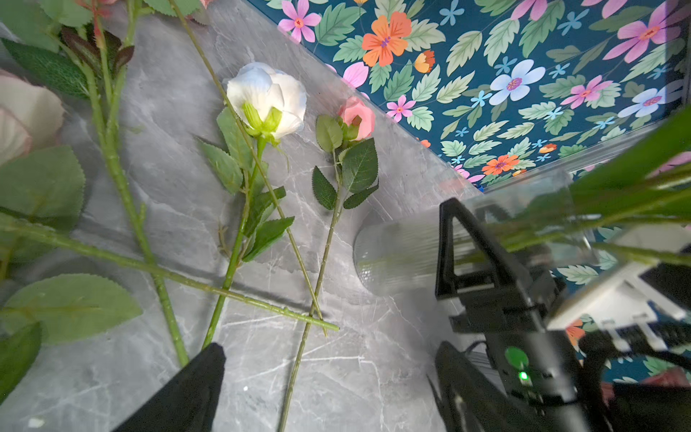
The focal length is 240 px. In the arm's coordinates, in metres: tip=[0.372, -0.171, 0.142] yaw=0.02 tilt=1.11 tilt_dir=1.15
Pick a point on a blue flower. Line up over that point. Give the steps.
Blue flower: pixel (452, 18)
Spot straight below the gripper: (226, 352)
Error right in the image ≈ 0.184 m
Error up in the image ≈ 0.400 m
Image right, in the arm's axes = (cos(yaw), sin(yaw)) = (cos(0.02), sin(0.02)) = (1.000, 0.020)
Image up, in the arm's axes = (-sin(yaw), cos(yaw)) = (-0.020, 1.000)
Move = error right × image right + error up × image up = 0.184 × (1.000, 0.020) + 0.400 × (-0.020, 1.000) = (0.176, 0.404) m
New position = tip + move = (0.372, -0.171) + (0.176, 0.404) = (0.548, 0.233) m
Distance to move = √(0.176² + 0.404²) = 0.441 m
Already lined up (within 0.02 m)? 0.441 ≥ 0.02, so no
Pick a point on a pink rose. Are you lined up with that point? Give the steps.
Pink rose: pixel (353, 108)
Spot straight below the gripper: (226, 352)
Error right in the image ≈ 0.095 m
Error up in the image ≈ 0.269 m
Image right, in the arm's axes = (cos(yaw), sin(yaw)) = (cos(0.02), sin(0.02)) = (1.000, 0.020)
Image up, in the arm's axes = (-sin(yaw), cos(yaw)) = (-0.020, 1.000)
Move = error right × image right + error up × image up = 0.095 × (1.000, 0.020) + 0.269 × (-0.020, 1.000) = (0.090, 0.271) m
New position = tip + move = (0.372, -0.171) + (0.090, 0.271) = (0.462, 0.100) m
Distance to move = √(0.090² + 0.271²) = 0.286 m
Lined up (within 0.02 m)? 0.286 ≥ 0.02, so no
